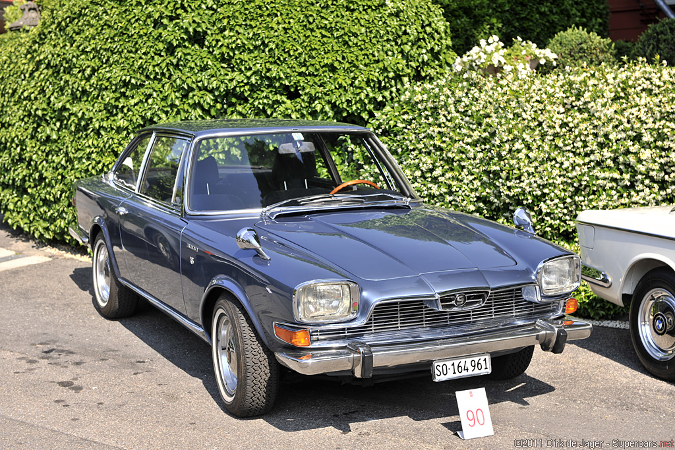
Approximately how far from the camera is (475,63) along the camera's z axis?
29.9ft

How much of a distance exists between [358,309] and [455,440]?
0.92 metres

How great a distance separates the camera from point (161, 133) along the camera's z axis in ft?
19.6

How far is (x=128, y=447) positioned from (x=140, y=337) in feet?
7.10

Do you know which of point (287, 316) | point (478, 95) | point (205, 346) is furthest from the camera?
point (478, 95)

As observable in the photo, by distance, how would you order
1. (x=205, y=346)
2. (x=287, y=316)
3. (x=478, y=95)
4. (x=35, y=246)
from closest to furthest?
1. (x=287, y=316)
2. (x=205, y=346)
3. (x=478, y=95)
4. (x=35, y=246)

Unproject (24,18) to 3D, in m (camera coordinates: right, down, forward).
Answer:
(-5.40, -3.57, 12.98)

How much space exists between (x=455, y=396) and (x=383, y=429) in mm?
571

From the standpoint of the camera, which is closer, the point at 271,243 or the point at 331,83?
the point at 271,243

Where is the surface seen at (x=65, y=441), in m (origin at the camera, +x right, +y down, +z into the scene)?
(-1.47, 1.17, 4.08)

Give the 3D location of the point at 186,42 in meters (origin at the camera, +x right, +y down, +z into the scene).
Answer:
(-1.60, -1.94, 8.00)

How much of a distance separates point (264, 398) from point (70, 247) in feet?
20.4

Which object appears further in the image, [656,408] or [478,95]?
[478,95]

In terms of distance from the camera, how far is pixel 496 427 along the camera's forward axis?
426cm

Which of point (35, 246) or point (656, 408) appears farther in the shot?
point (35, 246)

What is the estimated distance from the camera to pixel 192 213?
16.3ft

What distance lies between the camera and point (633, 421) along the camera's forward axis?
14.3 ft

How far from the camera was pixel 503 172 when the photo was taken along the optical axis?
22.8 ft

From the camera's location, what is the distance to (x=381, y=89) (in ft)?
26.9

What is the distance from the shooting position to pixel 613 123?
6.66 metres

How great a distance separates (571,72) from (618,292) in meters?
3.30

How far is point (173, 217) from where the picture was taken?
16.8 ft

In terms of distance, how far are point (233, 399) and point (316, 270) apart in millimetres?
993
